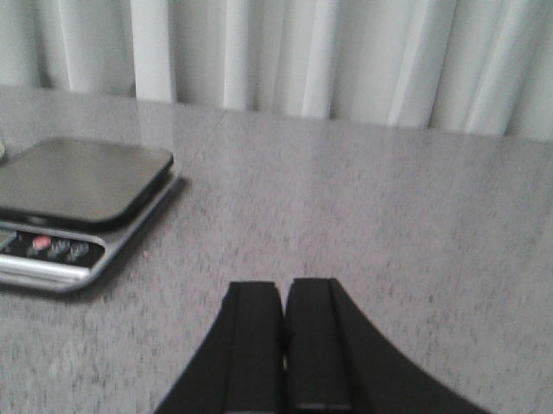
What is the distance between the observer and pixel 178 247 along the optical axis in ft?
1.172

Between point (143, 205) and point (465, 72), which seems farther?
point (465, 72)

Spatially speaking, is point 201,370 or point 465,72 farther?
point 465,72

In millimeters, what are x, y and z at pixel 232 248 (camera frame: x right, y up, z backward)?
(-35, -44, -360)

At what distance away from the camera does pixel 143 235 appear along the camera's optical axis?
0.367 m

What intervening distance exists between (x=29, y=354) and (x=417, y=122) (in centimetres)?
61.3

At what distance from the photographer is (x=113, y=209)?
335 mm

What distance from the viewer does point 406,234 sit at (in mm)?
402

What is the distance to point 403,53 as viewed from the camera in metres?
0.658

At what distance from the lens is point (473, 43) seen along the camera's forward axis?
2.104 feet

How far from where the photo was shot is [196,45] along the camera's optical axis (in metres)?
0.686

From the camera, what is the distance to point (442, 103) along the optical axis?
690 mm

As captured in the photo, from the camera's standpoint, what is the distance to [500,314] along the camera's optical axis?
31.7cm

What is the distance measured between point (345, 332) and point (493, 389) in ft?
0.752

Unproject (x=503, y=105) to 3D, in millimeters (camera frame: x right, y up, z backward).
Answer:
(354, 141, -663)

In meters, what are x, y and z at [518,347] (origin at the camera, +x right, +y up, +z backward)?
(0.165, -0.101, -0.289)

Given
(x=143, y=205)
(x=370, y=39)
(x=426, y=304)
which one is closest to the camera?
(x=426, y=304)

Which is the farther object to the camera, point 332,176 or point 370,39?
point 370,39

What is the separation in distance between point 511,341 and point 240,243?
0.701 ft

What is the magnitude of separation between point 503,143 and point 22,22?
2.537 ft

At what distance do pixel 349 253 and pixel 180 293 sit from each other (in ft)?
0.484

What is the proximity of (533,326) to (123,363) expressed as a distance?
0.280 meters

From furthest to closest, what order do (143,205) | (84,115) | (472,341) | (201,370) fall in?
(84,115), (143,205), (472,341), (201,370)
